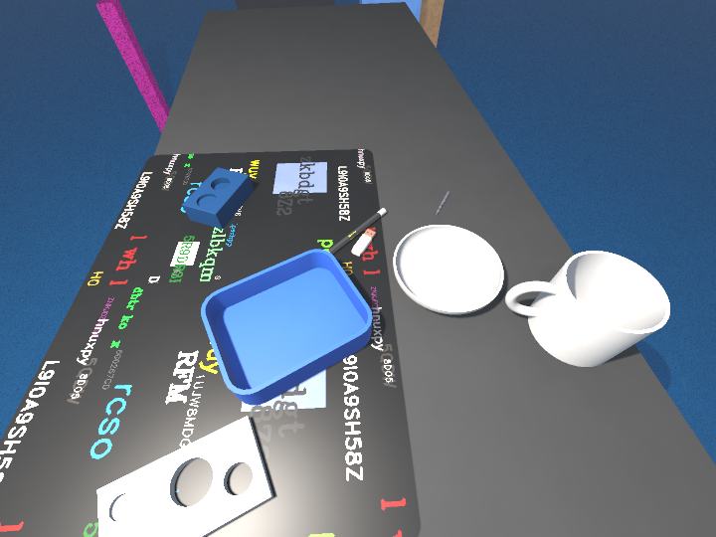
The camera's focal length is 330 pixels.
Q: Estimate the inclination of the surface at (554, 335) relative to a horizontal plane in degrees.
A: 90
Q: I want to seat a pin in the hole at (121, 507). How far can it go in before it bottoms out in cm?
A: 0.4
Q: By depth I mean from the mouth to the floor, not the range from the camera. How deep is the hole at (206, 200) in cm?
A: 0.4
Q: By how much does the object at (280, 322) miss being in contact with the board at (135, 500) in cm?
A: 1.0
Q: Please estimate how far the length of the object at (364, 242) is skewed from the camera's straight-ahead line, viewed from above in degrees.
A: 29
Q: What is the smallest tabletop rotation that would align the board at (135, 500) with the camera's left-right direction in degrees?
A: 27
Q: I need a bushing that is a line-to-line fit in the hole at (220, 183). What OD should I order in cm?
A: 2.5
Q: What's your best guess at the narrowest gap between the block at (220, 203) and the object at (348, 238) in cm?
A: 14.1
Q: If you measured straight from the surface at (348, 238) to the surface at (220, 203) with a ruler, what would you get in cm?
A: 16.9
